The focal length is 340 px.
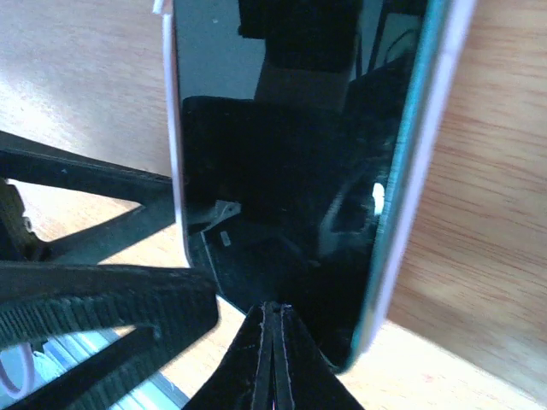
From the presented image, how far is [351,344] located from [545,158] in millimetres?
62

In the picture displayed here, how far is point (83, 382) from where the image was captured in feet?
0.24

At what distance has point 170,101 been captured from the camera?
4.06 inches

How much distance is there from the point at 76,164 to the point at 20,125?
0.13m

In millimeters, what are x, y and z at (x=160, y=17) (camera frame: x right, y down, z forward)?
(-37, -61, 110)

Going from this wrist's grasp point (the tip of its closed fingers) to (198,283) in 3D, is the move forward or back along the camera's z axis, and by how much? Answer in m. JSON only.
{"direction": "back", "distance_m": 0.019}

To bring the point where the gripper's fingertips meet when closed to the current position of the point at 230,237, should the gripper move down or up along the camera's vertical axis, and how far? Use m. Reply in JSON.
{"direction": "up", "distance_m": 0.023}

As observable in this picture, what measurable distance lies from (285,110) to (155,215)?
72 millimetres

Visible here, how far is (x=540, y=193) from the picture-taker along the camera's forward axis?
2.67 inches

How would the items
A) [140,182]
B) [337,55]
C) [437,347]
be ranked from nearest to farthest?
[337,55] → [437,347] → [140,182]

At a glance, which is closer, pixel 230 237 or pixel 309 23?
pixel 309 23

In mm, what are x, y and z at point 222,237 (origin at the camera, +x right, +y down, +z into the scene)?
(-16, 11, 108)

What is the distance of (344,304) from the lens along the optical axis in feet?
0.28

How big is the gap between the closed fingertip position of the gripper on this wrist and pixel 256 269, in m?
0.02

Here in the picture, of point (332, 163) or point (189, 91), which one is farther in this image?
point (189, 91)

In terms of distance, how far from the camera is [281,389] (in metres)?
0.06

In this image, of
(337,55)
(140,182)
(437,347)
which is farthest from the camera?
(140,182)

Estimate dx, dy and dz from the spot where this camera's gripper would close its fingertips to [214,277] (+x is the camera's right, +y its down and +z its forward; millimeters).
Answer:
(-20, -8, 21)

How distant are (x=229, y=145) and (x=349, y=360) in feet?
0.23

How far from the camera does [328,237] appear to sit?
83 millimetres

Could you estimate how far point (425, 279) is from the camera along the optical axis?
87 mm

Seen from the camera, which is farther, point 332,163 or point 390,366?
point 390,366

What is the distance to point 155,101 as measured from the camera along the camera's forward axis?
12.4 centimetres

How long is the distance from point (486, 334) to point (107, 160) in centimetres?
15.8

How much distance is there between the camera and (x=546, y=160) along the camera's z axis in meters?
0.07

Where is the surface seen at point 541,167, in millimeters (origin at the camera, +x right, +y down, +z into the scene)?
(54, -7, 66)

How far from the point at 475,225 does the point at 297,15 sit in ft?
0.20
